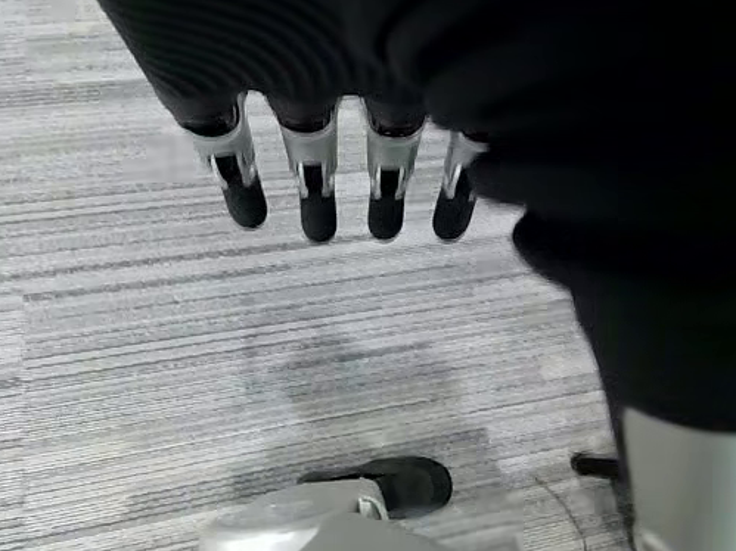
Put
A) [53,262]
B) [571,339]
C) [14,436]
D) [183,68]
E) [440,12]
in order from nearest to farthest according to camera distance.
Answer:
[440,12]
[183,68]
[14,436]
[53,262]
[571,339]

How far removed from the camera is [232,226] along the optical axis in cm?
67.2

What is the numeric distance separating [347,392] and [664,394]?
557mm

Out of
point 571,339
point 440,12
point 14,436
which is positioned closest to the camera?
point 440,12

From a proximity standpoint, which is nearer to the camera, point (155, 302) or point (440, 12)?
point (440, 12)

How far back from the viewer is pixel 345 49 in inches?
3.06

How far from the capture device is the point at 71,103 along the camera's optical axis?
2.331 feet

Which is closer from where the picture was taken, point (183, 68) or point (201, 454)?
point (183, 68)

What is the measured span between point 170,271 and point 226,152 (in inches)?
21.31

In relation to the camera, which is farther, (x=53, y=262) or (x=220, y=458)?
(x=53, y=262)

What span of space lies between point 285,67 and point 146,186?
67.3cm

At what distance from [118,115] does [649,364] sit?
81.4cm

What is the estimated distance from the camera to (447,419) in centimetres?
60.9

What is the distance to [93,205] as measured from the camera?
65.0 centimetres

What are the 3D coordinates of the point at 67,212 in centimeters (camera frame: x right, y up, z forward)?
(-41.9, 8.6, 63.9)

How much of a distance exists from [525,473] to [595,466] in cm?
8.3

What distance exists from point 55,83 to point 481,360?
30.07 inches

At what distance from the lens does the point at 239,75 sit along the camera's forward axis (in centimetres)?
8.7

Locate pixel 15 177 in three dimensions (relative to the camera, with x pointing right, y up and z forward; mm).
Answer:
(-496, 137, 647)

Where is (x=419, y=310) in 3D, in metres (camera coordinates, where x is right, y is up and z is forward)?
(0.074, -0.051, 0.669)

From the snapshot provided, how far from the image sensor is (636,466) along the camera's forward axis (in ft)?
0.251

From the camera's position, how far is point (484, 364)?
2.136 feet

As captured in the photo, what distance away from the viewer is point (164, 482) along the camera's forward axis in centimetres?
52.4
